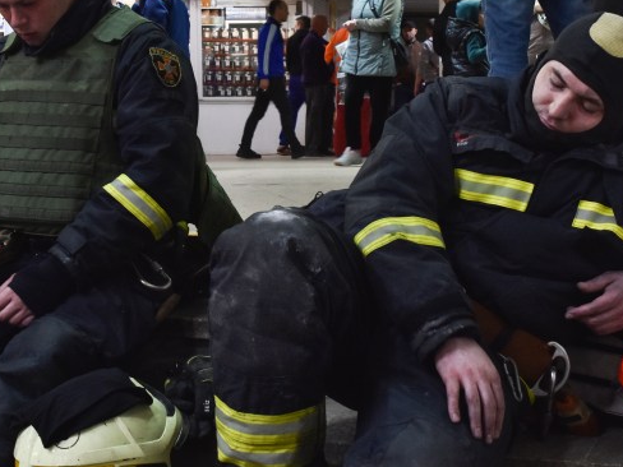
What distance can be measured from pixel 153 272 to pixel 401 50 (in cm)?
652

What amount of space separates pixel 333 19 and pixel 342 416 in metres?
16.6

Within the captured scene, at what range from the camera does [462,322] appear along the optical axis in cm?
205

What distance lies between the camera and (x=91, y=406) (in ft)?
7.49

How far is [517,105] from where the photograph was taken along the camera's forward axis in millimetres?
2350

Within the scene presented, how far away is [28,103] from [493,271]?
4.27ft

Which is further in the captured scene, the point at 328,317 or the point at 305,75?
the point at 305,75

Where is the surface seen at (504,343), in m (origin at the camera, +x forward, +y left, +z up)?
(2.30, -0.42, -0.24)

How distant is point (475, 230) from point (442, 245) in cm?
18

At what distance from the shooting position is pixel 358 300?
2.16 m

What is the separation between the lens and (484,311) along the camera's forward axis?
2315 millimetres

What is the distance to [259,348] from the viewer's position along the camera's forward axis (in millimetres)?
2036

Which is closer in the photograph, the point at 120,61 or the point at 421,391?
the point at 421,391

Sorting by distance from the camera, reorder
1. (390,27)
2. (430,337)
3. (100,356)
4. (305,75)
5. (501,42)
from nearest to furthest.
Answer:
(430,337) → (100,356) → (501,42) → (390,27) → (305,75)

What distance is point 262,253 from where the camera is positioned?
2070mm

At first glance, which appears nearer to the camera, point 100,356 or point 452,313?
point 452,313

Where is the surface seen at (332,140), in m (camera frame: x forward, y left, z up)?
(13.76, -0.27, 1.20)

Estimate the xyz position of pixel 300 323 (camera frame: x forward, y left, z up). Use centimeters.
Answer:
(204, 2, -17)

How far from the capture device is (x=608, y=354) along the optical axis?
246 centimetres

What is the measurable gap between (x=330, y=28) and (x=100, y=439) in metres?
16.9

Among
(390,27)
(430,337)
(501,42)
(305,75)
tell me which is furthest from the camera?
(305,75)

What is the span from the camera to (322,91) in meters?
13.1

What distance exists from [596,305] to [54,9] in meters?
1.58
